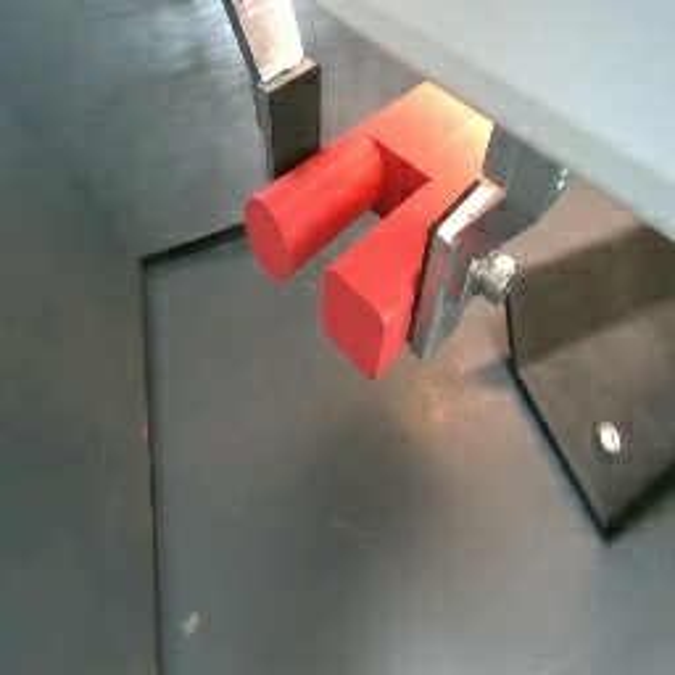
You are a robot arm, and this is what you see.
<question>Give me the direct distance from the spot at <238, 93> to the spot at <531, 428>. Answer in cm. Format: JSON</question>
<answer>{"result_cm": 24.9}</answer>
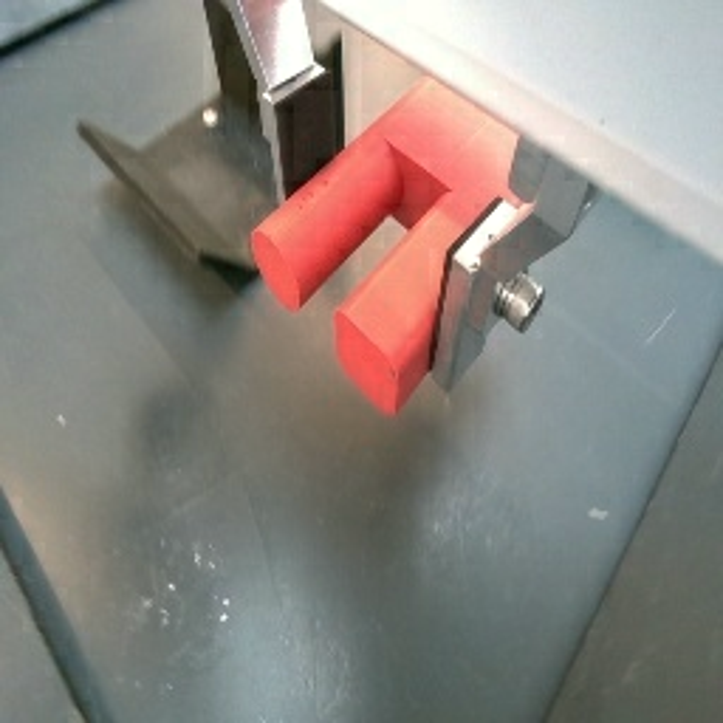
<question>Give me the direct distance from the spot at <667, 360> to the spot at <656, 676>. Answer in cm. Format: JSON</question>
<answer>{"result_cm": 13.1}</answer>
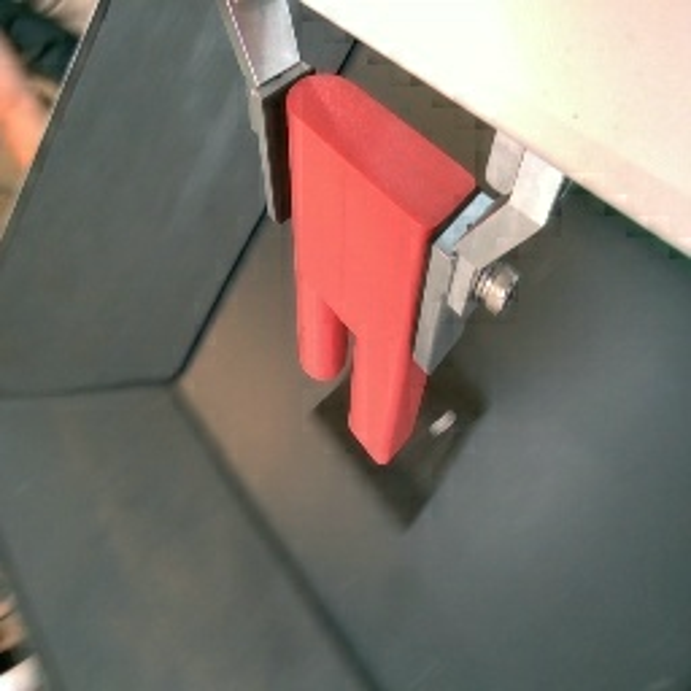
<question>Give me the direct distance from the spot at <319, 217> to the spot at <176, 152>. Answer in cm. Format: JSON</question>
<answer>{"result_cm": 36.7}</answer>
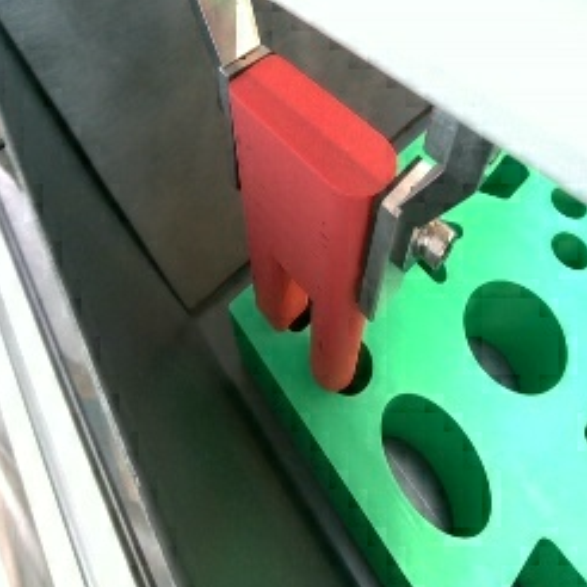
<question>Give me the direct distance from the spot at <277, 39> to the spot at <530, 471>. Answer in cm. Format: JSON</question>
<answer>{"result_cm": 25.7}</answer>
